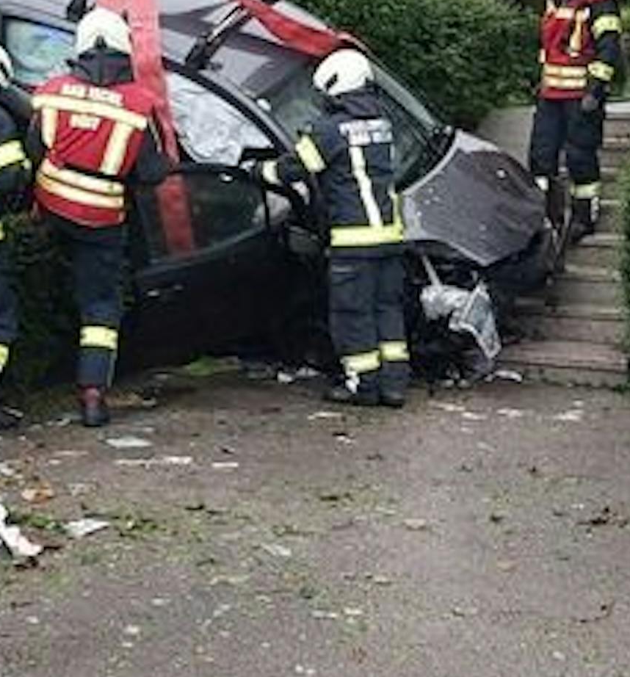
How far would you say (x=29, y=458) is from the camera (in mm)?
8299

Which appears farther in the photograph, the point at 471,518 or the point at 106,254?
the point at 106,254

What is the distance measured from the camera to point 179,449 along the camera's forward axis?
859 centimetres

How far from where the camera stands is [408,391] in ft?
33.4

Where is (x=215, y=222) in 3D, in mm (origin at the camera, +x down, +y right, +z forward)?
(-621, -531, 9572)

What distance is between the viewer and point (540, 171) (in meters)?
12.0

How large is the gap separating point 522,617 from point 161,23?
17.3 ft

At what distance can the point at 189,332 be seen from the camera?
9.93 metres

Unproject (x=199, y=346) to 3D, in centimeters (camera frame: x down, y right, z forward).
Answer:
(4, -65, 1018)

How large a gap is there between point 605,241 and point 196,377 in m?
3.11

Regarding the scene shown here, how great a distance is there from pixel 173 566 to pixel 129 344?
3.34m

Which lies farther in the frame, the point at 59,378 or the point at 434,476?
the point at 59,378

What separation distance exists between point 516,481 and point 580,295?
347 cm

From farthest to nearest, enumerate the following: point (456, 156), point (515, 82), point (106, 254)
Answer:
point (515, 82) > point (456, 156) > point (106, 254)

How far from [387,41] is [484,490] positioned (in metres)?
6.03

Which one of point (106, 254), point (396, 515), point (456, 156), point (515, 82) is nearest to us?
point (396, 515)

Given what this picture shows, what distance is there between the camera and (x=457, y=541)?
717 cm

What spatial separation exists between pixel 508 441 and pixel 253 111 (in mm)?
2444

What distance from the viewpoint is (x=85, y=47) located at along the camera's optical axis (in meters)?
9.09

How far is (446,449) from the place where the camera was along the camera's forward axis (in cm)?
880

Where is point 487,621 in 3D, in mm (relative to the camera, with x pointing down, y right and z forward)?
(968, 589, 6178)

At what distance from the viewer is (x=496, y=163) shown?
1116cm

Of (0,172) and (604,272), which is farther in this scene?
(604,272)
